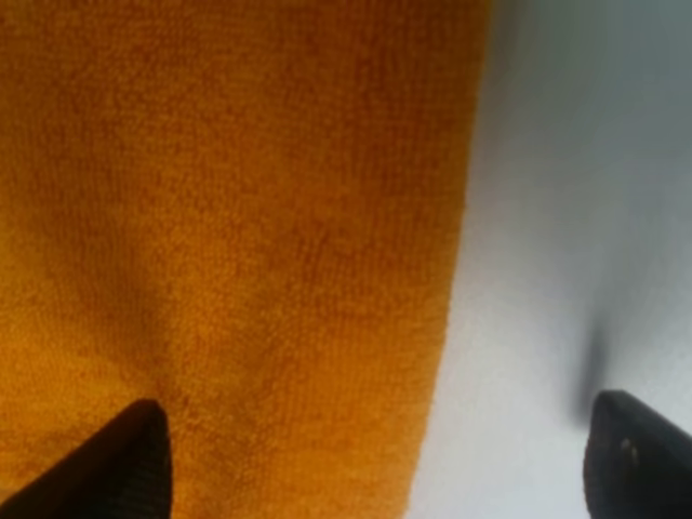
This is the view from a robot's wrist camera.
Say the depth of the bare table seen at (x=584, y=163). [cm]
10.9
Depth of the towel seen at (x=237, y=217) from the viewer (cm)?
12.4
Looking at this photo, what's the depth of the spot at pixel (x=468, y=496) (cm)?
14.7
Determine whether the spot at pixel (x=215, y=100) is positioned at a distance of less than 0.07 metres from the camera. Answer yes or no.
No.
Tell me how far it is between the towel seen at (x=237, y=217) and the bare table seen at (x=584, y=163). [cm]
6.2
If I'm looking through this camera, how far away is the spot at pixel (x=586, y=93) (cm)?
10.4
